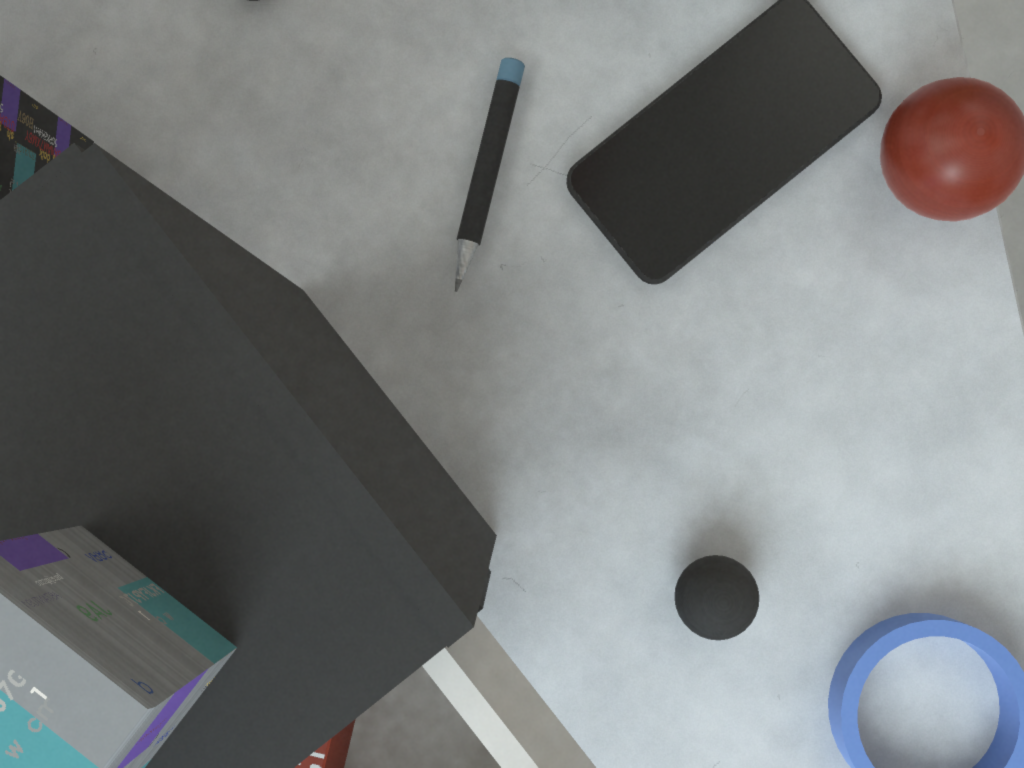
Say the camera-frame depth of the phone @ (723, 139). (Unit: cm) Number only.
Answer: 59.5
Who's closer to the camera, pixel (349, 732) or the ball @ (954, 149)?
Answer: pixel (349, 732)
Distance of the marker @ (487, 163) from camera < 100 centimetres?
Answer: yes
